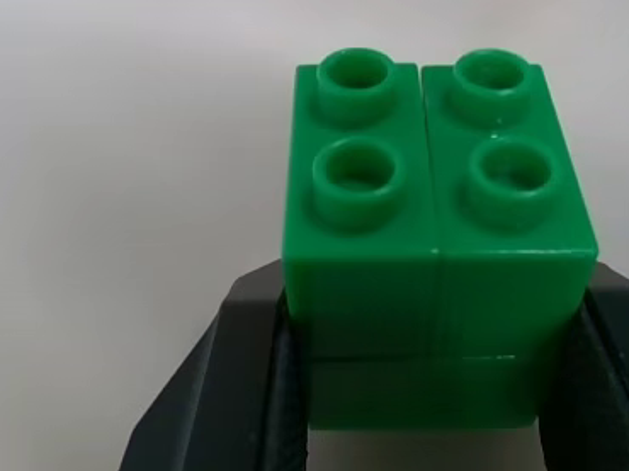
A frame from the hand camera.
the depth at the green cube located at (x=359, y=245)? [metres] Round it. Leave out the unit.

0.07

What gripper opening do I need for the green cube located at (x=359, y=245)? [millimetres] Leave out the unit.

16

